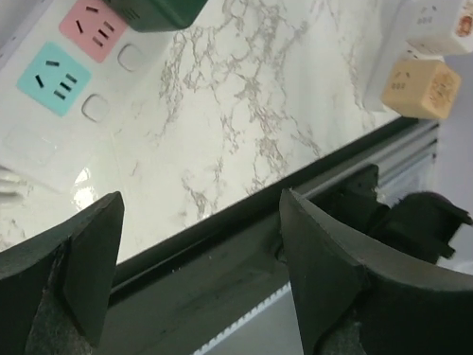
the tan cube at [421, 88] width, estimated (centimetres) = 7
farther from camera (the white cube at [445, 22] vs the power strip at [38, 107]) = white cube
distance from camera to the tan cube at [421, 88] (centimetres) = 41
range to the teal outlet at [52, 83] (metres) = 0.22
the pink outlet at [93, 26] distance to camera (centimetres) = 23
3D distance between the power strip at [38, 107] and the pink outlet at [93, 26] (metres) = 0.06
